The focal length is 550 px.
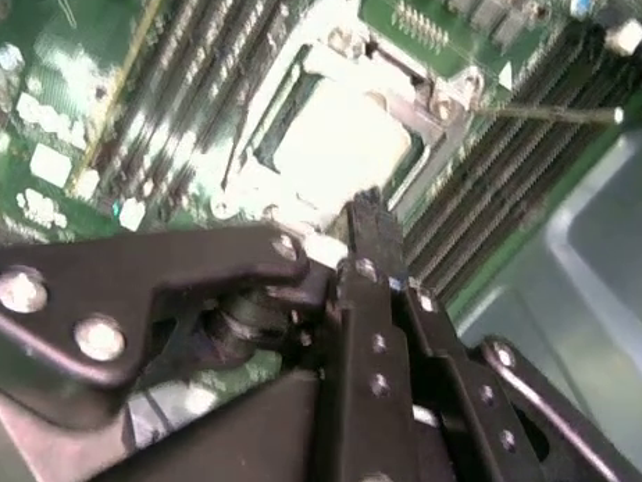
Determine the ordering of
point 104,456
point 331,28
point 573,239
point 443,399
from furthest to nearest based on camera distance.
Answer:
point 573,239 > point 331,28 > point 443,399 > point 104,456

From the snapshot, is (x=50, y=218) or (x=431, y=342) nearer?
(x=431, y=342)

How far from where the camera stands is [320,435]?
7.3cm

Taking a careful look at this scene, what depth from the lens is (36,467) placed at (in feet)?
0.201

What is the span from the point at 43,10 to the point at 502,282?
0.208 meters

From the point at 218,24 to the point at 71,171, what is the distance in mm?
86

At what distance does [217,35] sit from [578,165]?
0.490ft

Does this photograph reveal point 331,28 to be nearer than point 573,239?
Yes

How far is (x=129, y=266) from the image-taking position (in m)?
0.085

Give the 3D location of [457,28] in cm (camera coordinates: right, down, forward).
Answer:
(4.9, -7.6, 19.9)

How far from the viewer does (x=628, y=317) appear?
17.6 centimetres

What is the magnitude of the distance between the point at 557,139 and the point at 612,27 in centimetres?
4.6

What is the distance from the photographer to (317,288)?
0.385 ft

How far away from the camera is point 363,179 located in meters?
0.217

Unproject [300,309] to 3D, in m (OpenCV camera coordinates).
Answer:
(-0.004, 0.014, 0.112)

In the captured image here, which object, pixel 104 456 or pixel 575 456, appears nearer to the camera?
pixel 104 456

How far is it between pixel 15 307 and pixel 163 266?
0.026 meters

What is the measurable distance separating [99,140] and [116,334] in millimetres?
162

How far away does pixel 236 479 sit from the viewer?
2.53 inches

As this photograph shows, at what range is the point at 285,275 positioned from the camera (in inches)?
4.24

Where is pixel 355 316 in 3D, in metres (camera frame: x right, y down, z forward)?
(0.006, 0.014, 0.099)

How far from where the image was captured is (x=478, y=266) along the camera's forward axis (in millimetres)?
242

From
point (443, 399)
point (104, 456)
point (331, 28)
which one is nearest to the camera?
point (104, 456)
